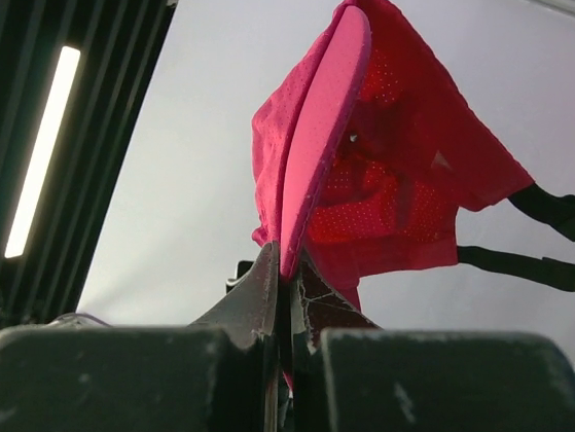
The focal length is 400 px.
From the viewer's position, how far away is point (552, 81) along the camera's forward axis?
632mm

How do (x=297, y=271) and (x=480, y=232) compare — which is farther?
(x=480, y=232)

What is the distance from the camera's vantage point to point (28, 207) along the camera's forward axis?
239.3 cm

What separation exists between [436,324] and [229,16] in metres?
0.718

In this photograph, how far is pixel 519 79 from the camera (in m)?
0.646

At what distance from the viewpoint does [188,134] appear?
33.66 inches

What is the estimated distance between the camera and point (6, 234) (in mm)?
2389

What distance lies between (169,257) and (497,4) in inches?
31.41

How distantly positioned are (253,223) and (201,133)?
22.1 centimetres

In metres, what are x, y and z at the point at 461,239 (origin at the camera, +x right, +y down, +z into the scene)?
(0.308, 0.041, 0.706)

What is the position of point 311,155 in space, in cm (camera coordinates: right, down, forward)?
(0.7, -1.8, 12.3)

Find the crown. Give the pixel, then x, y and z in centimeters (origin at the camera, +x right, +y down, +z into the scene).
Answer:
(404, 168), at (6.7, -2.7, 22.9)

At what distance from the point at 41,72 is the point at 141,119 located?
1803 millimetres

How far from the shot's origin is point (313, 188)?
0.374 ft

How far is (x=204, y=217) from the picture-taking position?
0.867 metres

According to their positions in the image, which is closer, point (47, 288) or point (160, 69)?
point (160, 69)

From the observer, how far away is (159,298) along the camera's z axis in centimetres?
93.3

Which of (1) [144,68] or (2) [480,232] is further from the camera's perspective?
(1) [144,68]
